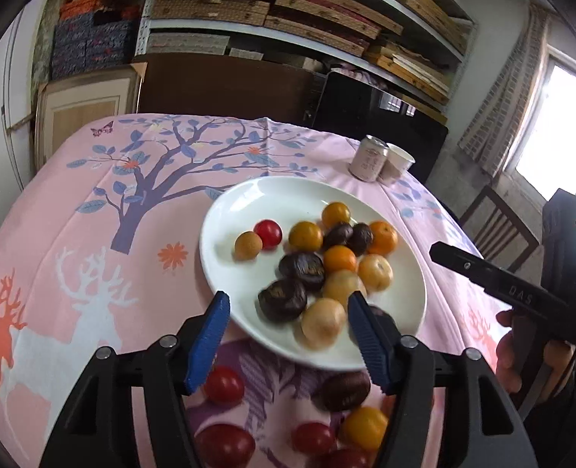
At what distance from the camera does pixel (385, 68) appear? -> 95.8 cm.
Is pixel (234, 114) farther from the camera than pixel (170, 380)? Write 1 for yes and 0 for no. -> 1
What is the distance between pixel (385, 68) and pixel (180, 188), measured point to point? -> 126.8 cm.
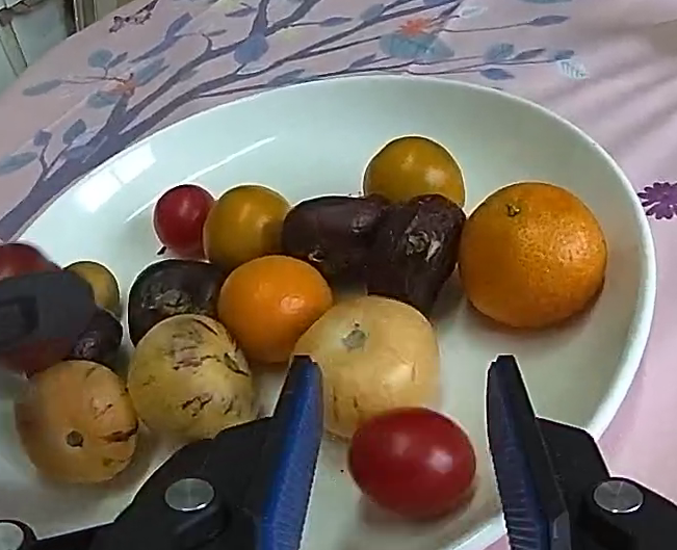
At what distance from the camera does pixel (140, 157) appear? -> 30.7 cm.
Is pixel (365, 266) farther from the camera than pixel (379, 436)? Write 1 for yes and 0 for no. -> 1
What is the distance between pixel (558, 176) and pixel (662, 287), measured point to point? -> 5.9 cm.
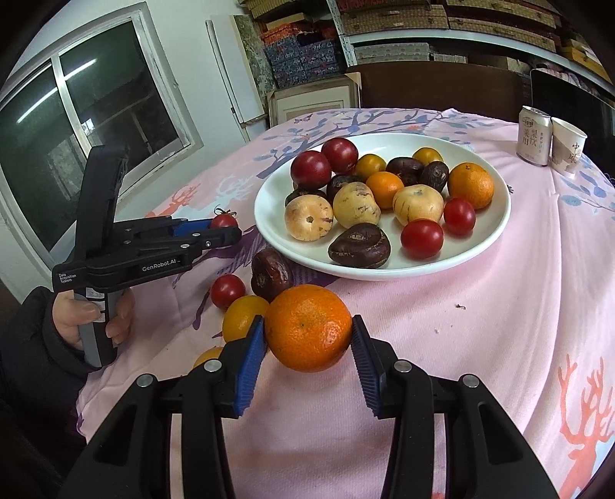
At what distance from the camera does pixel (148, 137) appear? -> 117.6 cm.
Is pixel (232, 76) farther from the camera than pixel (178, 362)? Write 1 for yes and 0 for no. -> 1
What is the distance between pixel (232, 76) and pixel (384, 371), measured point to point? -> 164.6 cm.
